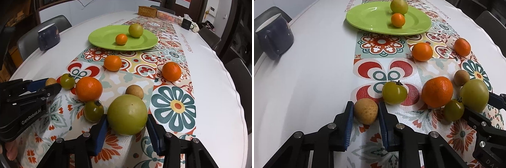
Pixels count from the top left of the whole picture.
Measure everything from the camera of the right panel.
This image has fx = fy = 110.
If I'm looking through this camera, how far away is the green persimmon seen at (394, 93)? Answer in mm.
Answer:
118 millimetres
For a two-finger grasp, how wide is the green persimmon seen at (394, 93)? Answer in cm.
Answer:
3.0 centimetres
